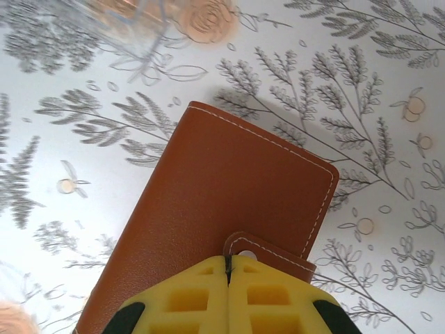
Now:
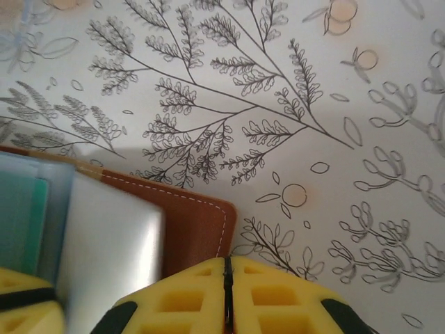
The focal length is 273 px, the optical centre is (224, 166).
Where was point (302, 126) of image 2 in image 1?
[378, 179]
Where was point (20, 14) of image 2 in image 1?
[151, 34]
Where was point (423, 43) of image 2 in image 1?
out of view
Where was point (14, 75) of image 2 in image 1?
[135, 86]
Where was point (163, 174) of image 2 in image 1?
hidden
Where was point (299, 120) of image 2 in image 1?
[376, 174]
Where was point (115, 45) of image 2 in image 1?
[242, 85]
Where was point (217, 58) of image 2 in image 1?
[325, 117]
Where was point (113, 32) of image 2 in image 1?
[242, 74]
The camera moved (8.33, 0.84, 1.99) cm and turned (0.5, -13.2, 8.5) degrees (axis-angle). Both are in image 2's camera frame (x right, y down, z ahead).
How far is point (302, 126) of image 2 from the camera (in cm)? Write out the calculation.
Same point in image 1: (378, 179)
Lens distortion: small
With the camera's turn undone = (378, 179) rotated by (-0.5, 13.2, -8.5) degrees = (476, 152)
Shift in x = 476 - 302 = 174 px
Pixels from centre = 476 - 224 = 252 px
Depth = (focal length * move right - pixels from centre * move ahead) / shift = (273 * 8.33 - 252 * 1.99) / 174 = (2274.09 - 501.48) / 174 = 1772.61 / 174 = 10.2 cm
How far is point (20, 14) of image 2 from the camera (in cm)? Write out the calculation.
Same point in image 1: (151, 34)
Lens distortion: small
With the camera's turn undone = (151, 34) rotated by (-0.5, 13.2, -8.5) degrees = (198, 49)
Shift in x = 198 - 20 = 178 px
Pixels from centre = 198 - 224 = -26 px
Depth = (focal length * move right - pixels from centre * move ahead) / shift = (273 * 8.33 - (-26) * 1.99) / 178 = (2274.09 - (-51.74)) / 178 = 2325.83 / 178 = 13.1 cm
